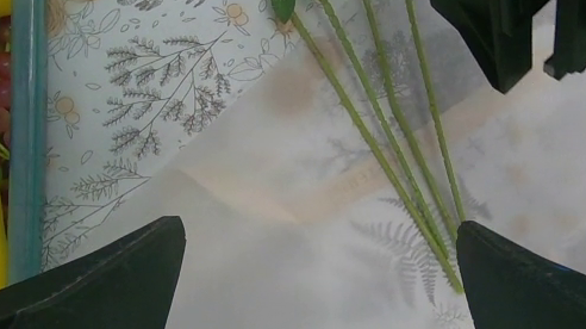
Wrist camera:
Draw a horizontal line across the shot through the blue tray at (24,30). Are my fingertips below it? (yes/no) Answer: Yes.
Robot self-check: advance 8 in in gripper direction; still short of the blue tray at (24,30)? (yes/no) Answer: No.
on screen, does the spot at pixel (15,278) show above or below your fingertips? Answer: Below.
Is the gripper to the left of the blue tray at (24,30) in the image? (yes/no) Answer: No.
